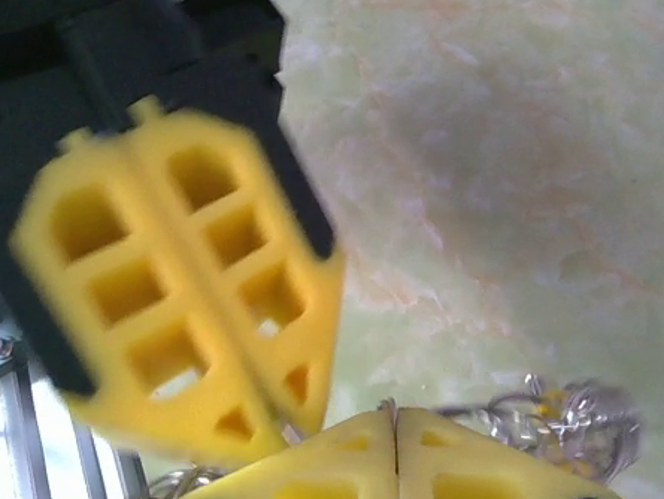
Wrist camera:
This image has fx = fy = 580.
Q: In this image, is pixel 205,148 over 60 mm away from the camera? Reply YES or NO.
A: YES
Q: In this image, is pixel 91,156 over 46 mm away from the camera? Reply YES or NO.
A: YES
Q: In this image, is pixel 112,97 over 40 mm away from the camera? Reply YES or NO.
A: YES
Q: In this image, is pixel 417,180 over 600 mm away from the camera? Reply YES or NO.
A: NO
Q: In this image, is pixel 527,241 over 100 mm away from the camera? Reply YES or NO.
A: YES
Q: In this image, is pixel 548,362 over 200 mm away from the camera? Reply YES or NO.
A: YES
